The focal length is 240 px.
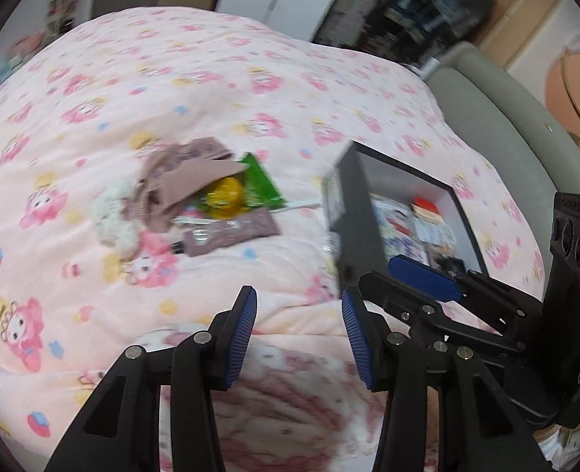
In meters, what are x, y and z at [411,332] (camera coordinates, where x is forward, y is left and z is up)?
(0.097, -0.058, -0.047)

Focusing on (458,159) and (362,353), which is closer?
(362,353)

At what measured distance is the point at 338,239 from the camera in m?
0.353

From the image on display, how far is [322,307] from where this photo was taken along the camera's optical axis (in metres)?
0.287

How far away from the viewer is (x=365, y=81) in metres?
0.773

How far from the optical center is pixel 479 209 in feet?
1.630

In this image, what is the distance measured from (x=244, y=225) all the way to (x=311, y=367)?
0.635 ft

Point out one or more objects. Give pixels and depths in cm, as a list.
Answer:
- pink quilt (182, 75): 36.7 cm

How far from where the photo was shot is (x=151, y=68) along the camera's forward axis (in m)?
0.395

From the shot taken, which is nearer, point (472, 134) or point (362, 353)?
point (362, 353)

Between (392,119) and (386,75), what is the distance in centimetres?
41.8

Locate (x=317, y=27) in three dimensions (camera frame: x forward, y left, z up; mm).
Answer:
(1261, -187, 1533)

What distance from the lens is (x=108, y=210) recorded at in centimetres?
21.7

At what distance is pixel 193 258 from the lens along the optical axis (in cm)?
26.5

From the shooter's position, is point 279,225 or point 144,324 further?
point 279,225

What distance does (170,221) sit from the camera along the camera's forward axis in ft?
0.892

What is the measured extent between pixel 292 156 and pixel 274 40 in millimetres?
643

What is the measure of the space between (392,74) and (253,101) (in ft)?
2.711
